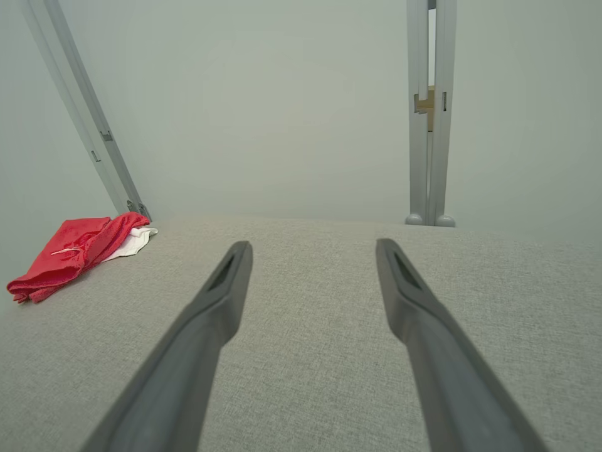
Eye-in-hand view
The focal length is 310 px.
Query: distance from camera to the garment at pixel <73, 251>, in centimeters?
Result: It's about 48.7 centimeters away.
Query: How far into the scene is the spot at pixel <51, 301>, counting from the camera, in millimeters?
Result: Close to 421 millimeters.
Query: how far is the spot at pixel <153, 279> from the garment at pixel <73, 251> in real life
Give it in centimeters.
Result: Just about 18.2 centimeters.
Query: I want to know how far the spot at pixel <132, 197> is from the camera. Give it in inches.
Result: 43.9 inches from the camera.
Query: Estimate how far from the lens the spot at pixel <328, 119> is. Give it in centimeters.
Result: Roughly 70.6 centimeters.
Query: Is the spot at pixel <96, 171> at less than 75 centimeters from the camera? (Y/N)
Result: N
